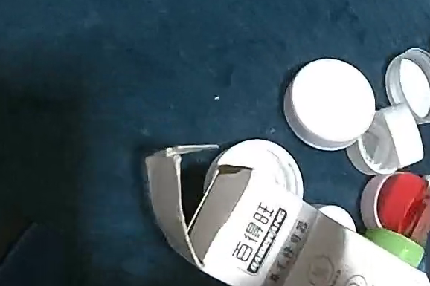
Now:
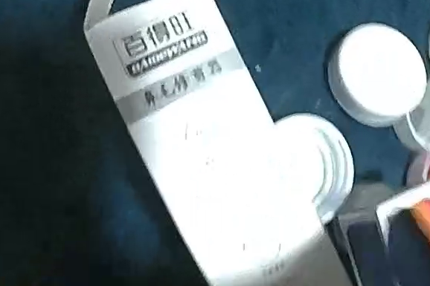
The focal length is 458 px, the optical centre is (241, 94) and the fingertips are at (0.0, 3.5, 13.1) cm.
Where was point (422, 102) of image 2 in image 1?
[374, 130]
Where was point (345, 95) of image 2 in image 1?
[298, 123]
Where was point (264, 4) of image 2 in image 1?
[224, 41]
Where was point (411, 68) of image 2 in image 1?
[361, 100]
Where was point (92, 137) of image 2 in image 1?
[72, 154]
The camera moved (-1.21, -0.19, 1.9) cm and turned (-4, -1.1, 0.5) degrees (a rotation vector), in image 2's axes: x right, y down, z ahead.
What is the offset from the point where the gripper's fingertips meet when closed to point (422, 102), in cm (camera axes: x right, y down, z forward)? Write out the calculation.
Match in image 1: (374, 130)
Lens distortion: too large to triangulate
Estimated depth: about 18.1 cm
Right of the camera: about 7.6 cm
Down from the camera: about 0.3 cm
From the fingertips = (right, down, depth) - fingertips = (7.6, 0.3, 18.1) - (0.0, 3.5, 13.1) = (7.6, -3.2, 5.0) cm
Between the fingers? no
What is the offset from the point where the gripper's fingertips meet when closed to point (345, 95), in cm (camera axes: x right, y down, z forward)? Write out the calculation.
Match in image 1: (298, 123)
Lens distortion: small
With the camera's turn undone = (298, 123) rotated by (4, 1.1, -0.5) degrees = (307, 90)
Disparity in x = 307 - 345 = -38 px
Pixels from centre = 307 - 241 = 66 px
Depth = (focal length * move right - pixels from centre * move ahead) / disparity = (458 * (-1.21) - 66 * 1.9) / (-38) = (-554.18 - 125.4) / (-38) = -679.58 / (-38) = 17.9 cm
Right of the camera = (x - centre x) * depth / focal length = (345 - 241) * 17.9 / 458 = 4.1 cm
Down from the camera = (y - centre y) * depth / focal length = (95 - 94) * 17.9 / 458 = 0.0 cm
From the fingertips = (right, down, depth) - fingertips = (4.1, 0.0, 17.9) - (0.0, 3.5, 13.1) = (4.1, -3.5, 4.8) cm
Between the fingers? no
